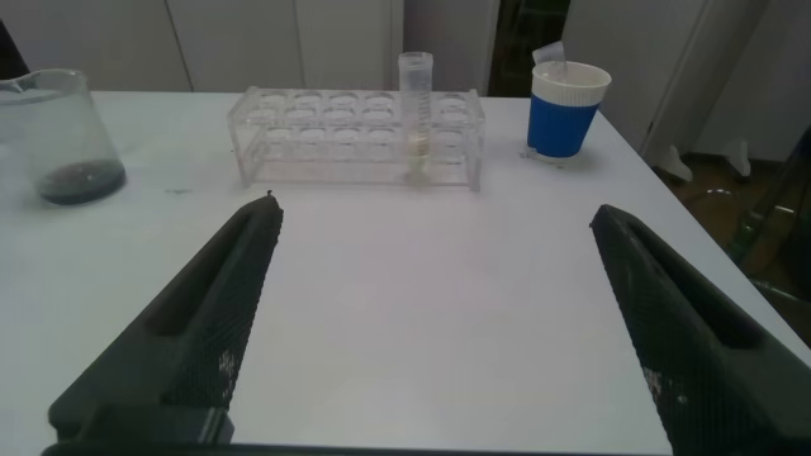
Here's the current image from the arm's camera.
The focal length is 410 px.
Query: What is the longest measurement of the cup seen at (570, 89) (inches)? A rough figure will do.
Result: 4
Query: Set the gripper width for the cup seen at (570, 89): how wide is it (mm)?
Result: 63
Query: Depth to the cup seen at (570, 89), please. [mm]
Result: 396
